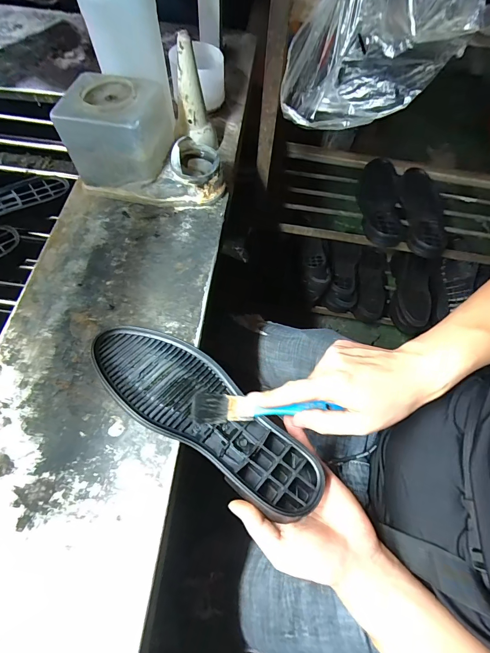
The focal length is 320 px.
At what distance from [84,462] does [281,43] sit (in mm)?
595

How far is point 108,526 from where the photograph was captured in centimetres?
30.2

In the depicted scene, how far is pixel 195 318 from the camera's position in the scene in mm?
402

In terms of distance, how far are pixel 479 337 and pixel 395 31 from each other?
14.03 inches

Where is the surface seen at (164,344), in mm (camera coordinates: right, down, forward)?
(-94, 21, 374)

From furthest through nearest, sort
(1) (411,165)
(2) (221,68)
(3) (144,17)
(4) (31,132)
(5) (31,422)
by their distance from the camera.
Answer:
(1) (411,165), (4) (31,132), (2) (221,68), (3) (144,17), (5) (31,422)

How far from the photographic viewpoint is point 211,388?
1.198 ft

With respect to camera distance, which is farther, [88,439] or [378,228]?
[378,228]

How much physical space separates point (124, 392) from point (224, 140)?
0.45 m

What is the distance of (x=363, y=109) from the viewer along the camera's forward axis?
0.43 m

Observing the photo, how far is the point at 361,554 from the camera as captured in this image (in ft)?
0.99

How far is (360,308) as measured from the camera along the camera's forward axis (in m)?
1.06

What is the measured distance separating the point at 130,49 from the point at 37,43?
43.2 centimetres

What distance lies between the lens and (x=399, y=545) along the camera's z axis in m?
0.32

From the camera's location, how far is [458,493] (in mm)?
302

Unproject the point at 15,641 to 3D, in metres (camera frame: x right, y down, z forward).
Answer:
(-0.190, 0.261, 0.267)

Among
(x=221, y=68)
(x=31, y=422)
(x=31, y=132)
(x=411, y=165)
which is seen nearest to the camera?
(x=31, y=422)

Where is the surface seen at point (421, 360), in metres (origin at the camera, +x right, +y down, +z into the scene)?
(0.175, 0.034, 0.320)

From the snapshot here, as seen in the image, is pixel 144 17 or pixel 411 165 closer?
pixel 144 17

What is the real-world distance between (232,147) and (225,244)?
0.84 metres

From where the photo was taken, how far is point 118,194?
1.553ft

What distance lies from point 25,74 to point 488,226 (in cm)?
108.9

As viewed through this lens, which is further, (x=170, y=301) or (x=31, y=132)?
(x=31, y=132)
